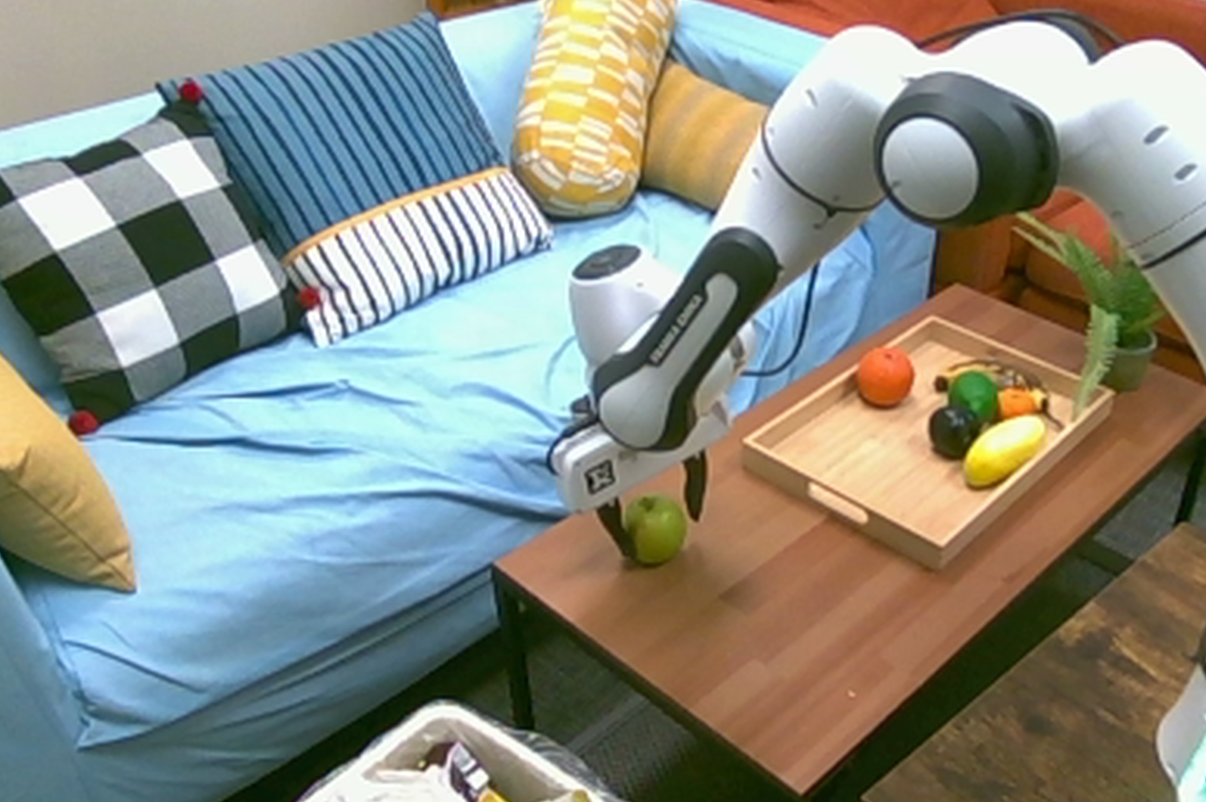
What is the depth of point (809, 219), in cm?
95.2
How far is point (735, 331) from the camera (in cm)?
99.8
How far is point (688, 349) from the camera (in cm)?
102.0
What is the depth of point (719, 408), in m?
1.296
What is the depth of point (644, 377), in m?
1.050
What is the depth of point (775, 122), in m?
0.942
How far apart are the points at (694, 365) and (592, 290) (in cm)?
16.4
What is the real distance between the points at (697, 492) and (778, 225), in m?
0.457
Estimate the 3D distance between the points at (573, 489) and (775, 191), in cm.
41.8
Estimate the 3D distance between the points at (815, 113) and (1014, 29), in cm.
15.0
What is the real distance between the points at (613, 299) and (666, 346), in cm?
13.0
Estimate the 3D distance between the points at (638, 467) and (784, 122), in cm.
45.6
